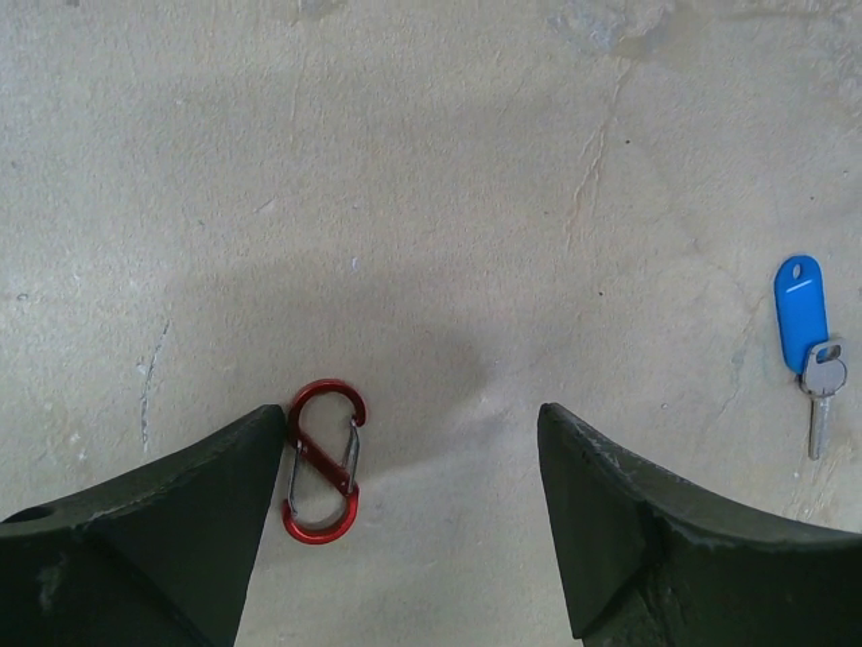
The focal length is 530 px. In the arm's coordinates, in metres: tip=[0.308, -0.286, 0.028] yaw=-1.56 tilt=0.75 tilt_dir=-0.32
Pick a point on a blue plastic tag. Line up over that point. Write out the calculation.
Blue plastic tag: pixel (800, 302)
Going straight down, the gripper lands at: (396, 402)
Error right in the picture ≈ 0.160 m
Error up in the picture ≈ 0.028 m
Picture right, in the arm's axes = (cos(yaw), sin(yaw)) = (cos(-1.56), sin(-1.56)) = (0.011, -1.000)
Picture up, in the arm's axes = (-sin(yaw), cos(yaw)) = (1.000, 0.011)
Move = error right × picture right + error up × picture up = 0.160 × (0.011, -1.000) + 0.028 × (1.000, 0.011) = (0.030, -0.160) m
Target = tip + move = (0.308, -0.286) + (0.030, -0.160) = (0.338, -0.446) m
Length of the move = √(0.030² + (-0.160)²) = 0.163 m
Lined up before moving (within 0.02 m)? 0.163 ≥ 0.02, so no
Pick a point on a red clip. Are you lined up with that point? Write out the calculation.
Red clip: pixel (340, 475)
Going straight down, the gripper lands at: (396, 402)
Error right in the picture ≈ -0.018 m
Error up in the picture ≈ -0.021 m
Picture right, in the arm's axes = (cos(yaw), sin(yaw)) = (cos(-1.56), sin(-1.56)) = (0.011, -1.000)
Picture up, in the arm's axes = (-sin(yaw), cos(yaw)) = (1.000, 0.011)
Move = error right × picture right + error up × picture up = -0.018 × (0.011, -1.000) + (-0.021) × (1.000, 0.011) = (-0.021, 0.018) m
Target = tip + move = (0.308, -0.286) + (-0.021, 0.018) = (0.287, -0.268) m
Length of the move = √((-0.021)² + 0.018²) = 0.028 m
Lined up (within 0.02 m)? 0.028 ≥ 0.02, so no
